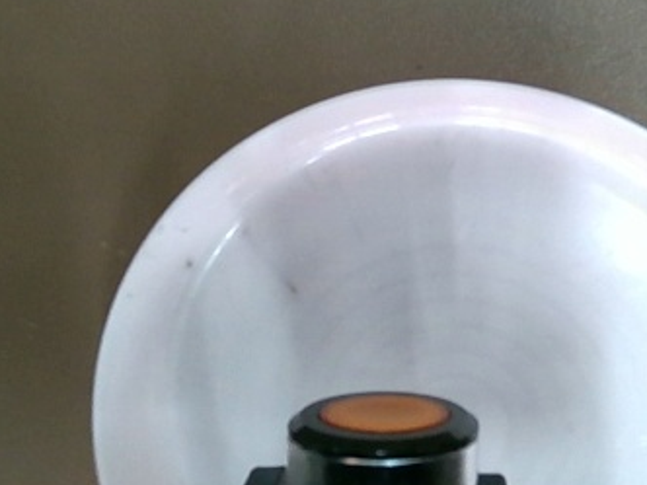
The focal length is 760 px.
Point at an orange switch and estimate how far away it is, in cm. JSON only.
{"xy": [382, 480], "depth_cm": 13.1}
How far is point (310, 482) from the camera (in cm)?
13.3
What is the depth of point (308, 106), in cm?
19.1
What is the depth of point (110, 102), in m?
0.20
